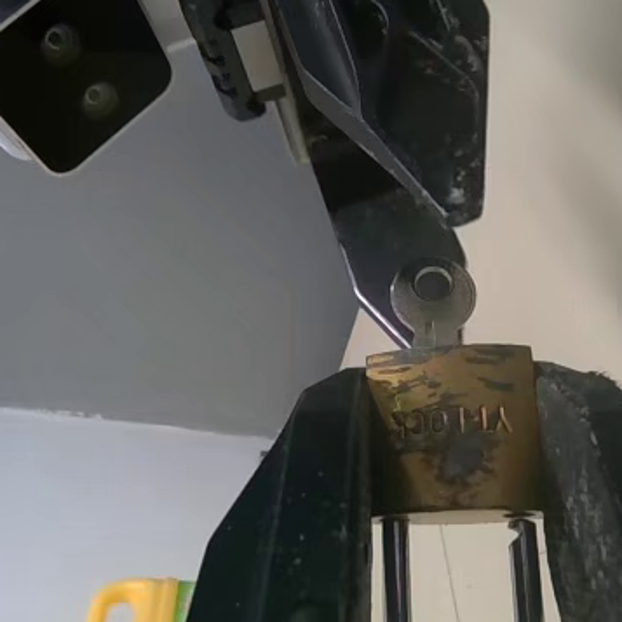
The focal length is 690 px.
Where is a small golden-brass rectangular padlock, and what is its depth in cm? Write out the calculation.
Position in the image: (457, 406)
Opposite edges: (387, 437), (537, 429)
Apparent size = √((537 - 387)² + (437 - 429)²) = 150 px
True size ≈ 2.0 cm
Distance from the camera = focal length · true size / apparent size = 690 · 2.0 / 150 = 9.2 cm
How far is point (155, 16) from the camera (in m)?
0.150
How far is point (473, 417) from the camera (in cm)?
9.1
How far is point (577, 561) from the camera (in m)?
0.075
